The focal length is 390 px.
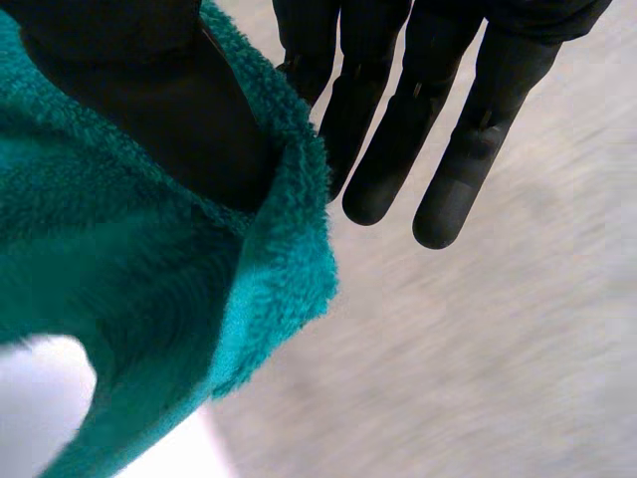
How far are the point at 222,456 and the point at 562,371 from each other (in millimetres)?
481

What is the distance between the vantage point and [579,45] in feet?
1.67

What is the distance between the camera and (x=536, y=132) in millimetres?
514

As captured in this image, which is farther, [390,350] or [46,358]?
[390,350]

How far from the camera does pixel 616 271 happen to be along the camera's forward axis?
48.7 centimetres

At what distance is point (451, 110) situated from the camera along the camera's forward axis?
539 mm

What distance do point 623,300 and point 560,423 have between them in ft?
0.57

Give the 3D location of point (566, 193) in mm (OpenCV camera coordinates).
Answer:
(325, -54, 503)

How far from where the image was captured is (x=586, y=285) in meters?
0.49

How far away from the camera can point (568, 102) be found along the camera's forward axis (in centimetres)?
50.7

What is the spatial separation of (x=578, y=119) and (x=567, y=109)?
1.9 centimetres

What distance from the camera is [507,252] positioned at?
514mm

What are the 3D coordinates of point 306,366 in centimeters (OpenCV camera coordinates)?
(-1.3, 18.9, 56.4)

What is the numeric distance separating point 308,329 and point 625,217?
436 mm

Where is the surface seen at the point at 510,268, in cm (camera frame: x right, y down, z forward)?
(25.6, 4.3, 51.3)

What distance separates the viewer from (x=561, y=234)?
50.2 cm

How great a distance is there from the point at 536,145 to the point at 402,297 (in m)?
0.27

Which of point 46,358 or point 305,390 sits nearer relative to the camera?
point 46,358

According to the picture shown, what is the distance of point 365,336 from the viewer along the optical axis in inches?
21.58

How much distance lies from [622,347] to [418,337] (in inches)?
9.69
